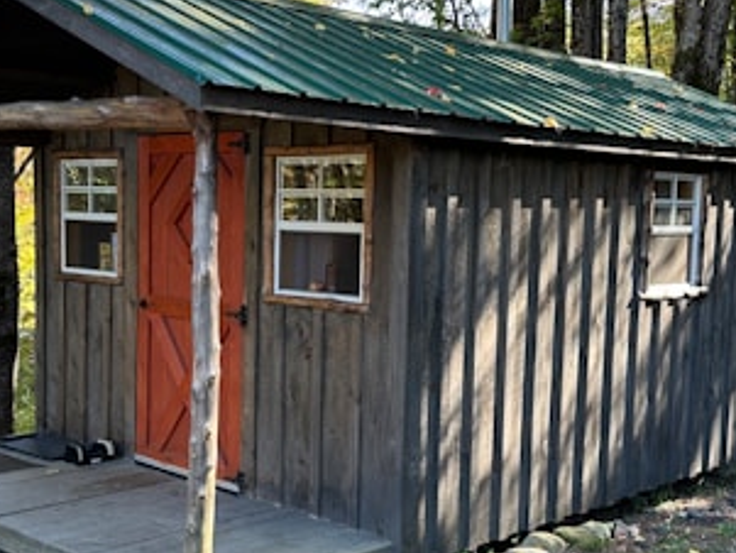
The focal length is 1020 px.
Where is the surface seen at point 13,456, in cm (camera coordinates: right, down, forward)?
(-229, 116, 648)

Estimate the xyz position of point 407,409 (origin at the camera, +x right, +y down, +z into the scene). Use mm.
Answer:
(182, 633, 4853)

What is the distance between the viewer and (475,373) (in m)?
5.23

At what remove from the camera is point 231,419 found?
18.8 ft

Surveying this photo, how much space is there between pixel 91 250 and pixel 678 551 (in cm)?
399

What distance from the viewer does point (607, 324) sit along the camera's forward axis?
20.0 feet

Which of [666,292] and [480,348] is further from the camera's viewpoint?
[666,292]

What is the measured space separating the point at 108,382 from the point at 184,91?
3153 millimetres

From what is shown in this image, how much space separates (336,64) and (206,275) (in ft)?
4.18

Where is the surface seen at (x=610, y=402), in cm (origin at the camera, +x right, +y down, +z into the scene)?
(144, 76, 619)

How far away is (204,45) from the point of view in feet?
13.8

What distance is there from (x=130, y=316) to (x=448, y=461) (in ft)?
7.59

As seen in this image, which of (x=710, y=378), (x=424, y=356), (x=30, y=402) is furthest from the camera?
(x=30, y=402)

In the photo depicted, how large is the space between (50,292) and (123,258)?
84 cm

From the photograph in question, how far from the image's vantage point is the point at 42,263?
684 centimetres

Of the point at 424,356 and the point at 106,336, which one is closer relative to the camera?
the point at 424,356

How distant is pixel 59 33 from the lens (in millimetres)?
5544

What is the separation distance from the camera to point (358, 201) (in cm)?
506

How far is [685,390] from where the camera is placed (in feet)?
22.4

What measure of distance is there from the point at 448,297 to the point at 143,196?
219 cm

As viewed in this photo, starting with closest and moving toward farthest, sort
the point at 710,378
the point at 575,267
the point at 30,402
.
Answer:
the point at 575,267 → the point at 710,378 → the point at 30,402

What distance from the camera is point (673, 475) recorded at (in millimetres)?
6777

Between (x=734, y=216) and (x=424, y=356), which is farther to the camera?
(x=734, y=216)
